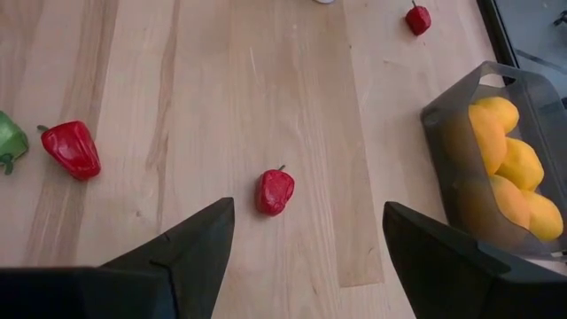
To face the green pepper at [14, 145] head-on, the hand should translate 17.2 cm to the left and 0.5 cm up.
To face the red pepper at [67, 142] head-on, the hand should translate 14.3 cm to the left and 0.6 cm up.
To face the yellow fruit at [546, 221] head-on, the hand should translate 26.2 cm to the right and 10.6 cm down.
For the fingertips to be even with the green pepper at [14, 145], the arm must advance 6.6 cm.
Along the gripper's pointing direction, the red pepper at [67, 142] lies ahead of the fingertips by 7.0 cm.
The along-axis distance from the fingertips to the yellow fruit at [546, 221] works out to 16.0 cm.
